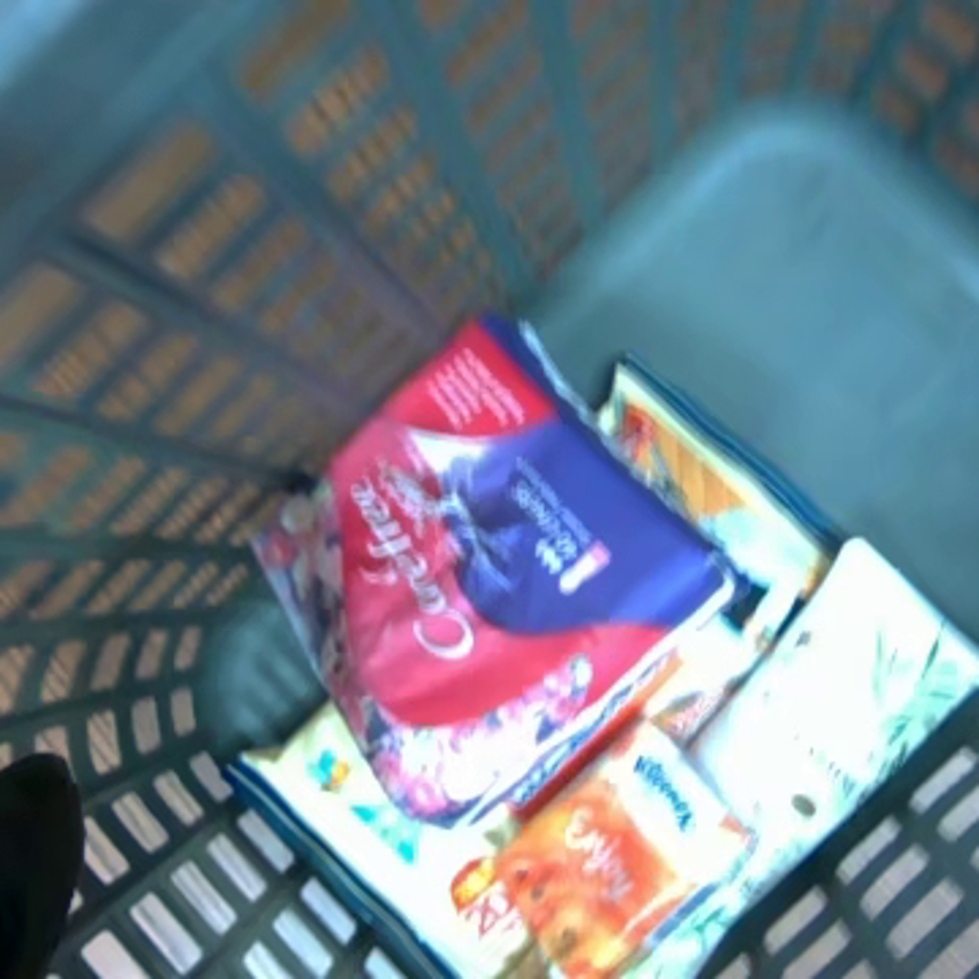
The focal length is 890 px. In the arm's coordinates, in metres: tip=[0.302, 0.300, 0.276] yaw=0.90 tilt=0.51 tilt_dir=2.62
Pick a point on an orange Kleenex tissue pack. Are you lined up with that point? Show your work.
Orange Kleenex tissue pack: at (615, 860)
Going straight down, the gripper lands at: (566, 639)
Gap right in the picture ≈ 0.016 m
Gap up in the picture ≈ -0.077 m
Picture right, in the arm's axes = (cos(yaw), sin(yaw)) = (cos(0.90), sin(0.90)) = (0.622, 0.783)
Picture up, in the arm's axes = (-sin(yaw), cos(yaw)) = (-0.783, 0.622)
Move = gap right × picture right + gap up × picture up = 0.016 × (0.622, 0.783) + (-0.077) × (-0.783, 0.622) = (0.070, -0.035) m
Target = tip + move = (0.302, 0.300) + (0.070, -0.035) = (0.372, 0.265) m
Length of the move = √(0.070² + (-0.035)²) = 0.078 m
Lined up (within 0.02 m)? 0.078 ≥ 0.02, so no
